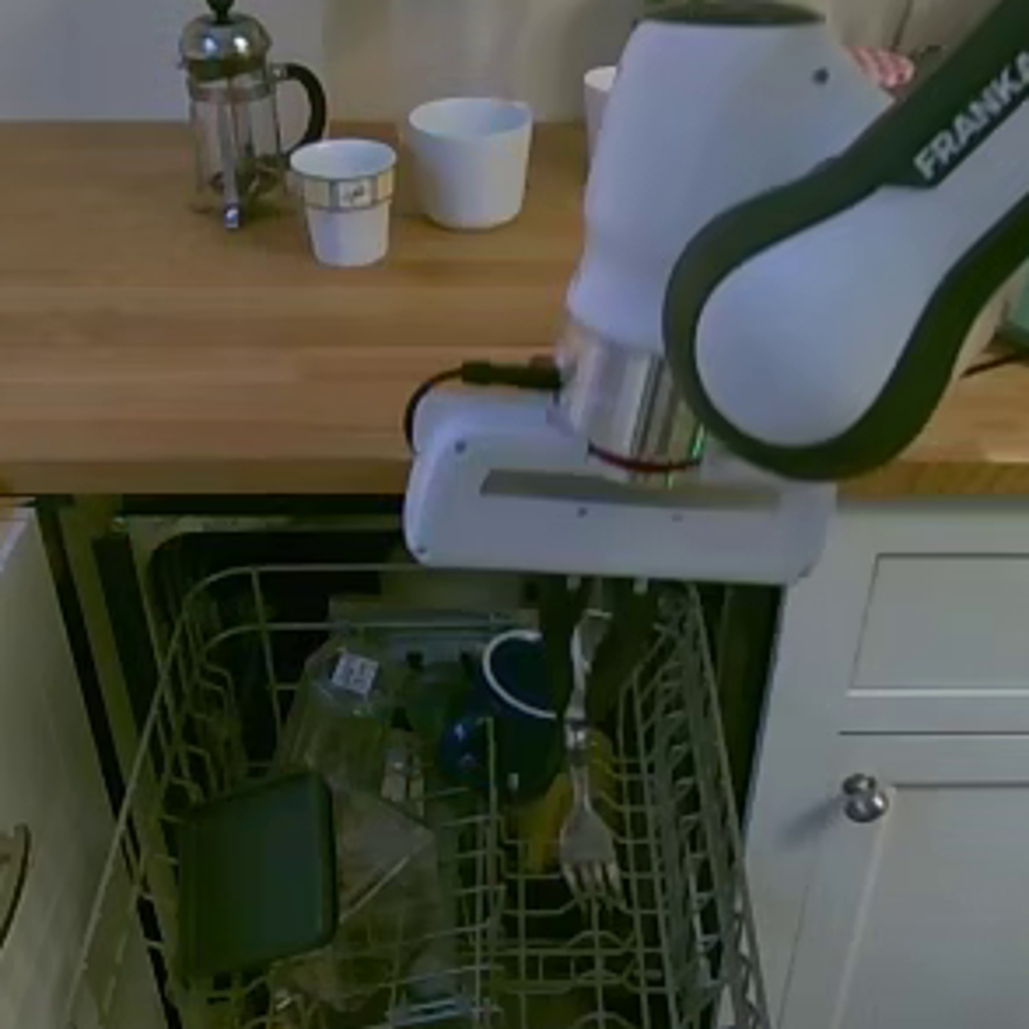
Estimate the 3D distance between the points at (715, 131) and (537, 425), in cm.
15.4
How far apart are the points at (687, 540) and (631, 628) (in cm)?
5.9
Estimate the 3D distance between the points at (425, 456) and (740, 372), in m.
0.201
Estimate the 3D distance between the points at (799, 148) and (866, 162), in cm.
10.5
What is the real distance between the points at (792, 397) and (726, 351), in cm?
2.7
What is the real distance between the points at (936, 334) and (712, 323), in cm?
7.1
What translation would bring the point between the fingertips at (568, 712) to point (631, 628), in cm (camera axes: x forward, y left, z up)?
-4.2, -2.9, 4.5
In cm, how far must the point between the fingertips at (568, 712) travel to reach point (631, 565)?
10.7
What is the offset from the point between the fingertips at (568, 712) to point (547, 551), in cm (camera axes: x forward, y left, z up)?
-8.2, 1.4, 8.1
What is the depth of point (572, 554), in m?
0.648
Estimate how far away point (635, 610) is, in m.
0.679
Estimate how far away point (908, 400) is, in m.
0.444
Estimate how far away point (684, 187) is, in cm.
53.0
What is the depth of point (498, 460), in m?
0.615
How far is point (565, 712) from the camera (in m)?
0.712
